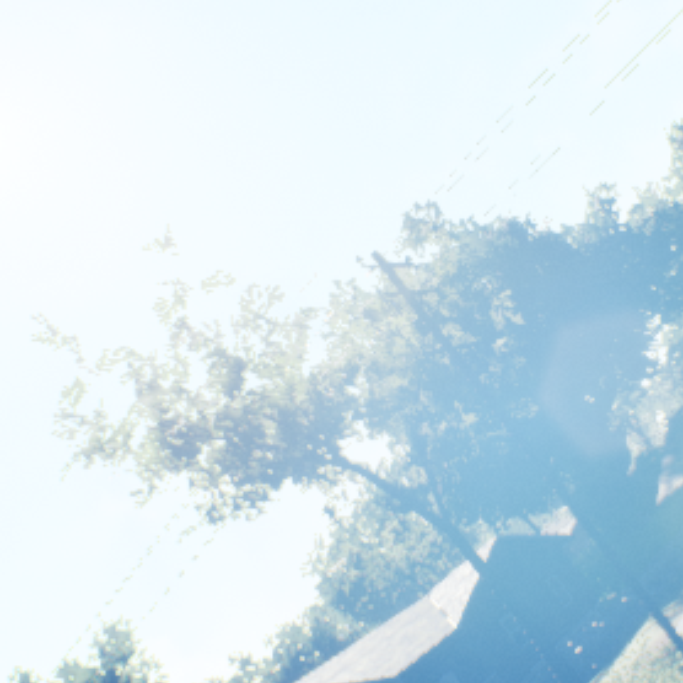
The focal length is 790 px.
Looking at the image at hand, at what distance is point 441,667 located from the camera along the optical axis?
114ft

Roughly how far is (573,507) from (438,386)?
3801 centimetres

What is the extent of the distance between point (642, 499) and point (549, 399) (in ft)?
34.5

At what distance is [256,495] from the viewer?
1184 inches

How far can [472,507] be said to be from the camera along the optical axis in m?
58.3

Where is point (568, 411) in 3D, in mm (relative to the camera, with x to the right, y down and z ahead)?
(15243, 4602, 50134)

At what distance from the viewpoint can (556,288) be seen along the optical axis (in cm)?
5400

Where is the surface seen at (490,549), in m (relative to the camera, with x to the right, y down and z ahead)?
(7.35, 9.91, 37.08)

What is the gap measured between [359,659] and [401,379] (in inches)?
472

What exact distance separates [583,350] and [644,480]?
10350mm

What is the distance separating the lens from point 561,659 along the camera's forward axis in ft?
82.3

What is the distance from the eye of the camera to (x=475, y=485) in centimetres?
4872

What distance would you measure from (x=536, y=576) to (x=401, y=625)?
7.43 m

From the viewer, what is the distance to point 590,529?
15.7 metres

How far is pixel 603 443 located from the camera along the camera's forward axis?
50.4 metres

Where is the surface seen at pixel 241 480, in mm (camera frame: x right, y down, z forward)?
(-2886, 4373, 25838)

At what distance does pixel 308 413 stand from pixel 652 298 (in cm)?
4064

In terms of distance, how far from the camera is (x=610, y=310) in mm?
58721
